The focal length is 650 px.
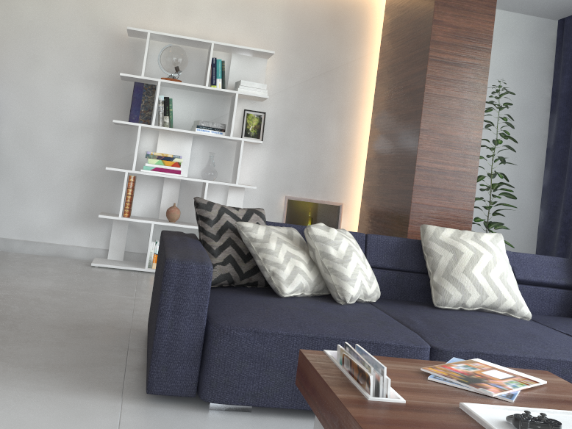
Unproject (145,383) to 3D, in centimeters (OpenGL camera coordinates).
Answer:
(-53, -63, -252)

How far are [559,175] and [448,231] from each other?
2.68 m

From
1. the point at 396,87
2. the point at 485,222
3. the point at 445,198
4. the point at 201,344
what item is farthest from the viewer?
the point at 485,222

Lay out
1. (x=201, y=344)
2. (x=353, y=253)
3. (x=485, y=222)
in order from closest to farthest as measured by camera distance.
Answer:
(x=201, y=344)
(x=353, y=253)
(x=485, y=222)

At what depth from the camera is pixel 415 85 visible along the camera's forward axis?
14.9ft

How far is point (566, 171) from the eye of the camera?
5.49 m

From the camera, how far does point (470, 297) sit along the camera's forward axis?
10.3ft

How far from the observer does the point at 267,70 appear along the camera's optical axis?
5.31 meters

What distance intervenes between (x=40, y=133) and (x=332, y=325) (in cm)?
342

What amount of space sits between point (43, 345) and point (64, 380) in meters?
0.44

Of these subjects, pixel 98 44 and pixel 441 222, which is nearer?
pixel 441 222

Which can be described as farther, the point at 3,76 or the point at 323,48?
the point at 323,48

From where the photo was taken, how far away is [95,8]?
16.4 feet

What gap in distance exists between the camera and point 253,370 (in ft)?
7.62

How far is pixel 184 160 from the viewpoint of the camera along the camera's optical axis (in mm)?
5196

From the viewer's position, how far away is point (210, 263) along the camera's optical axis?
2353 mm

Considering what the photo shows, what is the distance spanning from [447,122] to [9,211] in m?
3.33

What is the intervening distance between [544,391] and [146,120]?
3723 mm

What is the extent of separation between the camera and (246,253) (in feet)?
9.88

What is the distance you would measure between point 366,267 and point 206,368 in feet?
3.47

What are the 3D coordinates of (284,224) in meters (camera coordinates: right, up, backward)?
(-0.01, -0.05, -3.27)

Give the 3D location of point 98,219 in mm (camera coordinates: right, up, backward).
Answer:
(-1480, -36, -5126)
